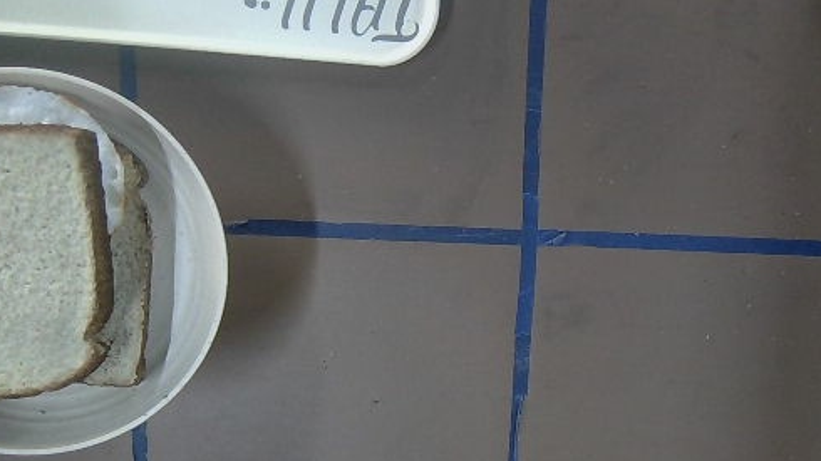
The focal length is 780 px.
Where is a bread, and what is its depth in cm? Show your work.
Pixel: (32, 262)
Edges: (33, 126), (33, 394)
Size in the image = 394 − 126 = 268 px
Physical size ≈ 13.6 cm
Depth = focal length × physical size / size in the image = 780 × 13.6 / 268 = 39.6 cm
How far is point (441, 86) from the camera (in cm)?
46.7
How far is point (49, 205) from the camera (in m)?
0.38
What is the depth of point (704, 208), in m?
0.48
